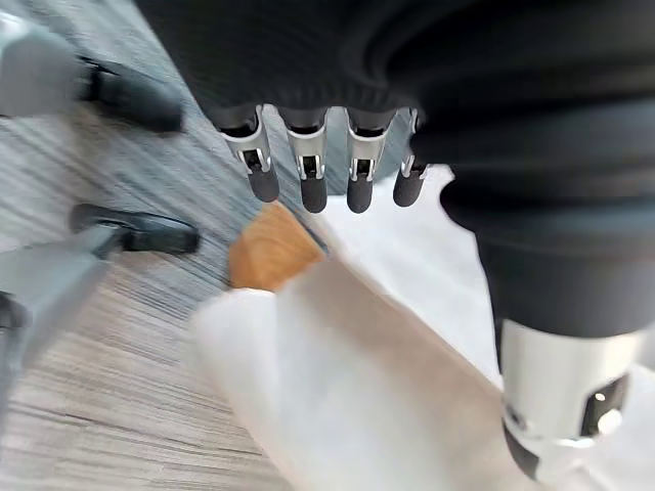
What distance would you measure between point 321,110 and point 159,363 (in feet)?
2.23

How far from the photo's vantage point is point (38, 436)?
1.946 ft

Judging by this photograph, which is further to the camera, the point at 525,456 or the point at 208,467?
the point at 208,467

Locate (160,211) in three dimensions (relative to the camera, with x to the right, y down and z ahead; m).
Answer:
(-0.296, -0.089, 0.546)

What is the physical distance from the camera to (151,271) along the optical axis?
0.57m

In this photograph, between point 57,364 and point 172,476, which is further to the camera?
point 172,476

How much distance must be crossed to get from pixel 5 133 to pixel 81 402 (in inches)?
18.74

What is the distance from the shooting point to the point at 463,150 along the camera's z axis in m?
0.06

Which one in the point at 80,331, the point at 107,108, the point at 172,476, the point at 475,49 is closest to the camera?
the point at 475,49

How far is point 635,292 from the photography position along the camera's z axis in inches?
1.98

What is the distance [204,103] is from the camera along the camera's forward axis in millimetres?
85

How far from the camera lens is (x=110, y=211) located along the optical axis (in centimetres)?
50.0

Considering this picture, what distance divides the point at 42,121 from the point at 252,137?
1.656 ft

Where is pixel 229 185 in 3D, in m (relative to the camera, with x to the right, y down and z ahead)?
(-0.189, -0.141, 0.577)

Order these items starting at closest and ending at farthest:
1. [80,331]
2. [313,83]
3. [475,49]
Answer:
[475,49] < [313,83] < [80,331]

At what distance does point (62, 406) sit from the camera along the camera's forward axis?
0.59 m

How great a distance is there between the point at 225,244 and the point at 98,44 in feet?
1.11

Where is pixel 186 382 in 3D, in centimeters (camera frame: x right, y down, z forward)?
(-31.7, 25.4, 68.8)

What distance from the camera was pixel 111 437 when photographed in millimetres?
660

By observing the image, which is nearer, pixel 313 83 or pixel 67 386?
pixel 313 83

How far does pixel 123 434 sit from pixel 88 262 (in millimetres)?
500

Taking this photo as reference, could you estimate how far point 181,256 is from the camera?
584 millimetres

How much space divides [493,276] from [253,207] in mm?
584
